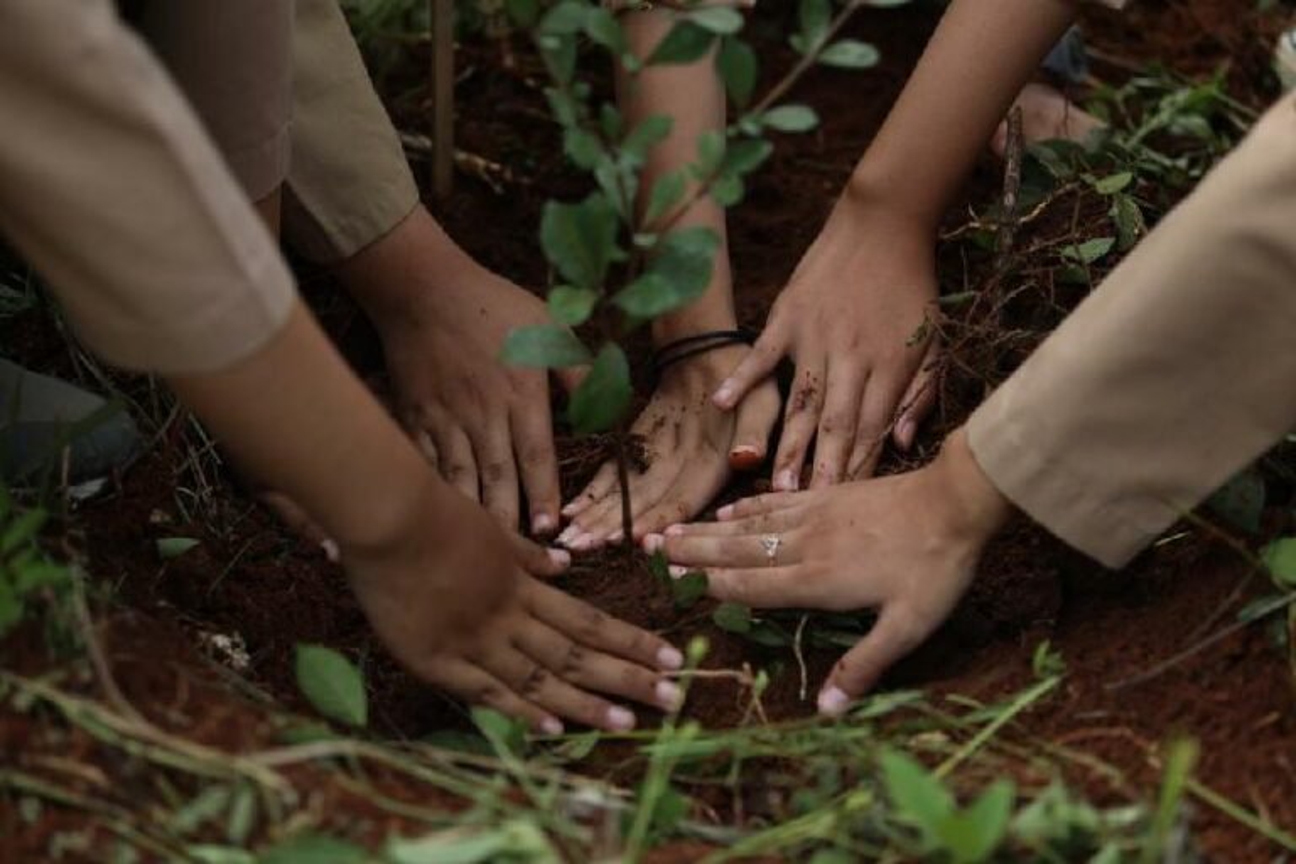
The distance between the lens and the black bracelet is 1.63 m.
